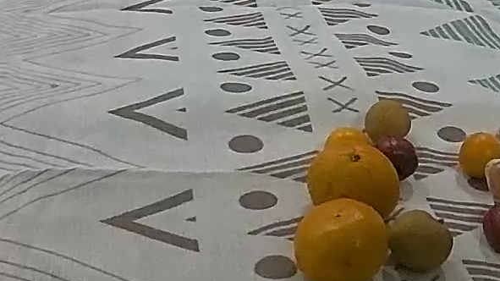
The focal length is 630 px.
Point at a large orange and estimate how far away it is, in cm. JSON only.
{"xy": [340, 237], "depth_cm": 24.9}
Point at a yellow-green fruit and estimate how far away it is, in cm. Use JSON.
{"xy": [420, 241], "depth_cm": 26.7}
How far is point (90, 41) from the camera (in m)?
0.431
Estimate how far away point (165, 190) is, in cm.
30.4
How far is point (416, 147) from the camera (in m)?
0.357
